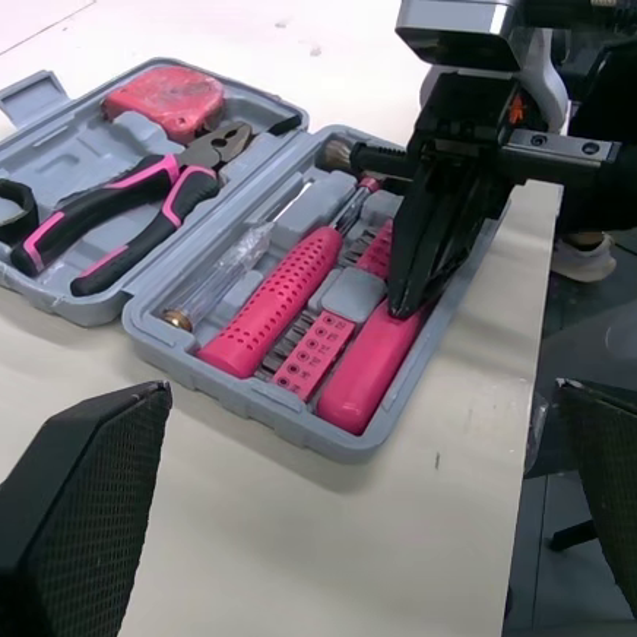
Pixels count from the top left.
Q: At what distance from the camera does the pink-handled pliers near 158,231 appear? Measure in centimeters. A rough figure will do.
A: 27 cm
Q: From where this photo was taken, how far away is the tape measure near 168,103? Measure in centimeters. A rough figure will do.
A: 34 cm
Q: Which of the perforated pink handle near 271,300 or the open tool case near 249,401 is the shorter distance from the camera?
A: The open tool case
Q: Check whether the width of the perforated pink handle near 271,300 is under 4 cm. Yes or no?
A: Yes
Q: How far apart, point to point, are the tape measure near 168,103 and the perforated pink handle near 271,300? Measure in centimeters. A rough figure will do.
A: 17 cm
